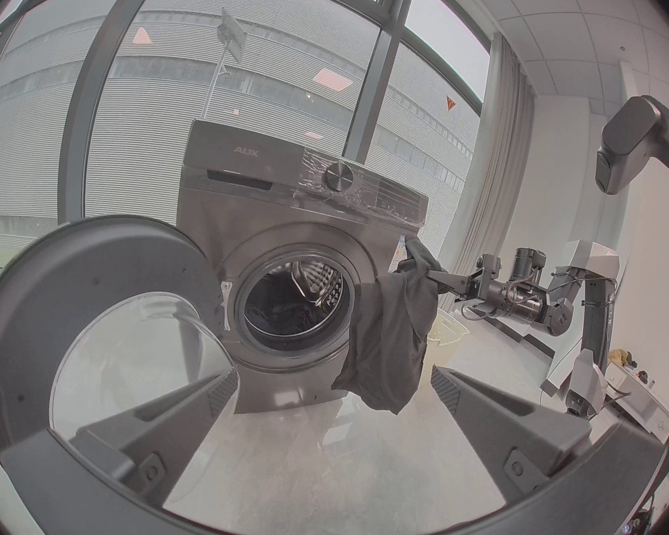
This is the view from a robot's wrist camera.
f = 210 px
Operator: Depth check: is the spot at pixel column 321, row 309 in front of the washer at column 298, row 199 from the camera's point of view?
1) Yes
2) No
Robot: 2
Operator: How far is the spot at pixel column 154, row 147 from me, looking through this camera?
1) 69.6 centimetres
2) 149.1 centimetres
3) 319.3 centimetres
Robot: 1
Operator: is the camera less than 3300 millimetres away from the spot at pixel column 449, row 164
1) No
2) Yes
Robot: 2
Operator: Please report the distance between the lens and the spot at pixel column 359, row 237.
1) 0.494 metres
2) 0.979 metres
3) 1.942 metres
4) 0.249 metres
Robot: 1
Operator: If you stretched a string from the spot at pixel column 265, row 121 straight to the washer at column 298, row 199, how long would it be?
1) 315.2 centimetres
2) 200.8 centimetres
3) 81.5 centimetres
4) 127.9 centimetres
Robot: 3
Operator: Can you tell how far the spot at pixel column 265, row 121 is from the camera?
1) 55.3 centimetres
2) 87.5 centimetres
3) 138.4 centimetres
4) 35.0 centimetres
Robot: 2
